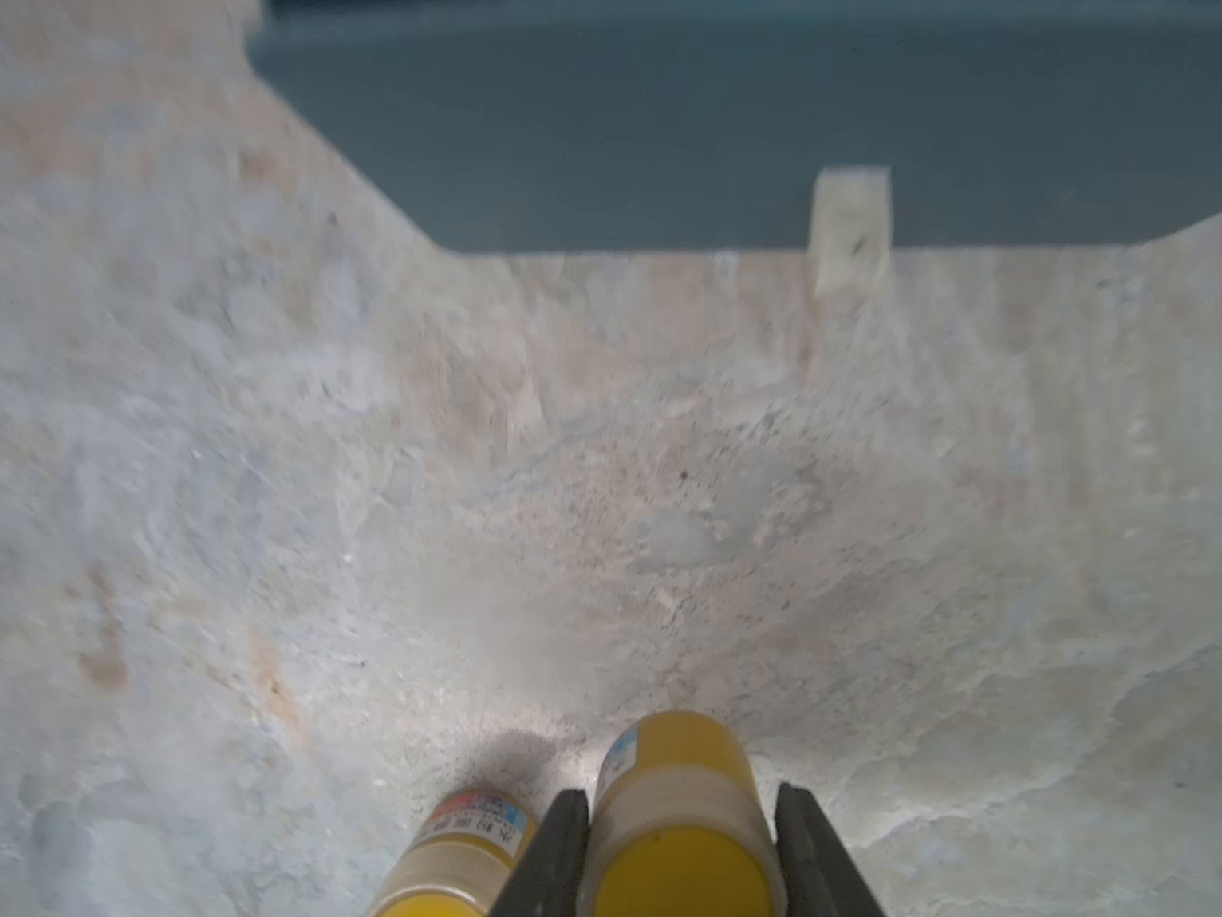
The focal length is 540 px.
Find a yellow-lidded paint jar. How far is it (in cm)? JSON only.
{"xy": [679, 879], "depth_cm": 7.2}
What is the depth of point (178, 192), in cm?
13.2
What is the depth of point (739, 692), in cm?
14.3
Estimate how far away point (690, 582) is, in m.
0.14
